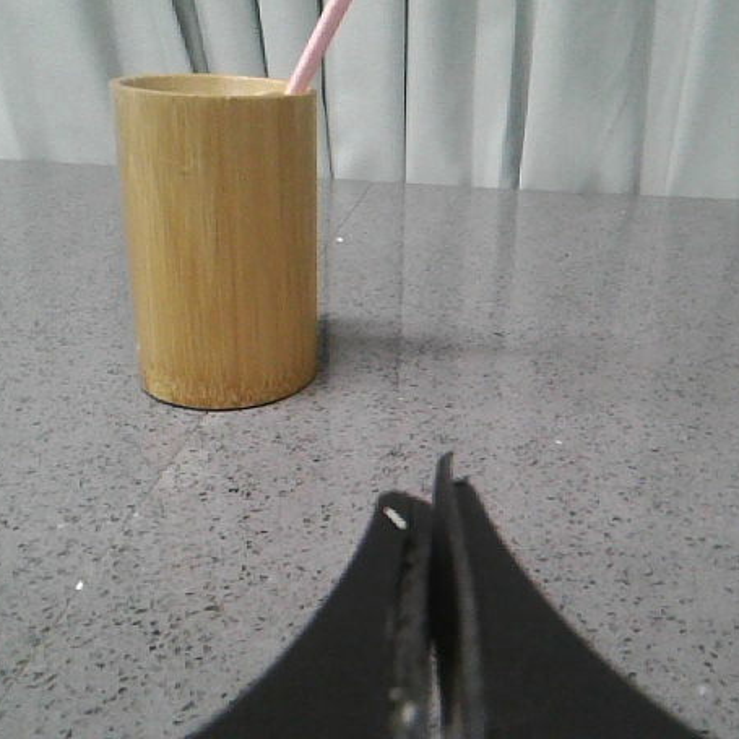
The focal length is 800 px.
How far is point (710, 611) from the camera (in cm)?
23.8
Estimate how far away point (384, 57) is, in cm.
72.3
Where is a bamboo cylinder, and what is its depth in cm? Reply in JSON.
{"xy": [220, 236], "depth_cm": 31.4}
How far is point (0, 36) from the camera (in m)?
0.75
